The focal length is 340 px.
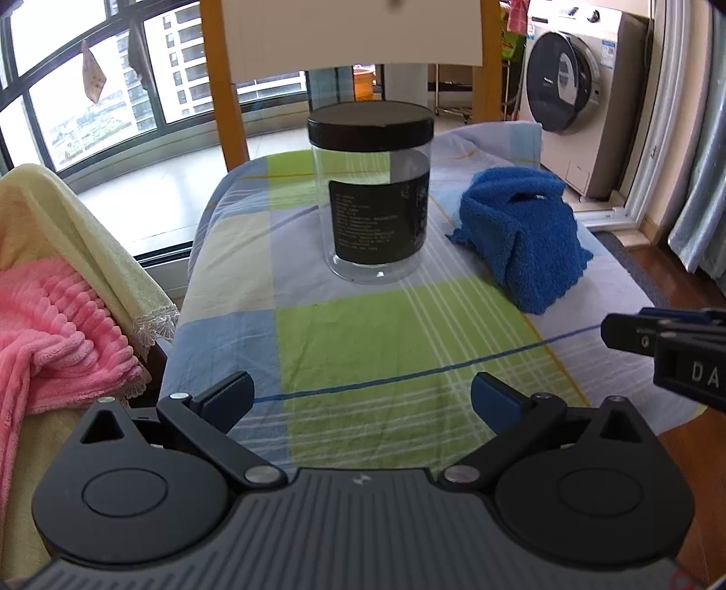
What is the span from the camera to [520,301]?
0.775ft

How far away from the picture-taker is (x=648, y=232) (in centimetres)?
100.5

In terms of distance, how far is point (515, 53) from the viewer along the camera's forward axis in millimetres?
1353

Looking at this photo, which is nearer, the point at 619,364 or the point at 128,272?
the point at 619,364

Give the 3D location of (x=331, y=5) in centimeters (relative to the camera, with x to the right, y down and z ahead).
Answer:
(-4.0, -38.2, 32.2)

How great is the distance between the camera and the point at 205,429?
7.7cm

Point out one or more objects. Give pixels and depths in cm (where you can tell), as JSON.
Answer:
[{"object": "clear jar", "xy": [370, 195]}, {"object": "checked tablecloth", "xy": [385, 344], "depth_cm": 21.9}]

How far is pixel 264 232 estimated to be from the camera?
0.320m

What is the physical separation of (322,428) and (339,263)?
126 millimetres

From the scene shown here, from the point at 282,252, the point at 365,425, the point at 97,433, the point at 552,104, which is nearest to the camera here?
the point at 97,433

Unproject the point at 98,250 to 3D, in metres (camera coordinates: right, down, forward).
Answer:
(-0.462, -0.079, 0.455)

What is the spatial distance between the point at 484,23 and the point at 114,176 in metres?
2.741

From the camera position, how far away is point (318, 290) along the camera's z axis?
258mm

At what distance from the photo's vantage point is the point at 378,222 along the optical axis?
22.4 centimetres

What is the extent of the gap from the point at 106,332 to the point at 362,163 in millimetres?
510

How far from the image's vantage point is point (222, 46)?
332 millimetres

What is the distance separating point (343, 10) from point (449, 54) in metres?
0.161

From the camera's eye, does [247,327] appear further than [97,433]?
Yes
